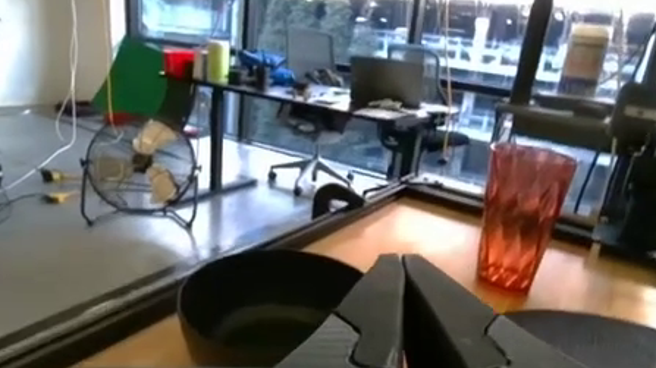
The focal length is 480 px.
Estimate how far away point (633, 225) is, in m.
0.67
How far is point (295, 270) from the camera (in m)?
0.45
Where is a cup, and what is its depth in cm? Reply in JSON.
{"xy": [531, 176], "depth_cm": 50.2}
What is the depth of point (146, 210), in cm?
280.5
